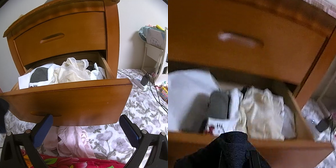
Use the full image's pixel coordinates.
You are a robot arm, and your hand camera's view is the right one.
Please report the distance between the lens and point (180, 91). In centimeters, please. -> ~33.4 cm
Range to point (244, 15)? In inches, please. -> ~12.9 in
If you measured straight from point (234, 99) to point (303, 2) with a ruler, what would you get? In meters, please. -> ~0.249 m
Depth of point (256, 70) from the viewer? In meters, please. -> ~0.410 m
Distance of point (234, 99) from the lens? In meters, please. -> ~0.338 m
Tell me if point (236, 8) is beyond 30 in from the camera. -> No
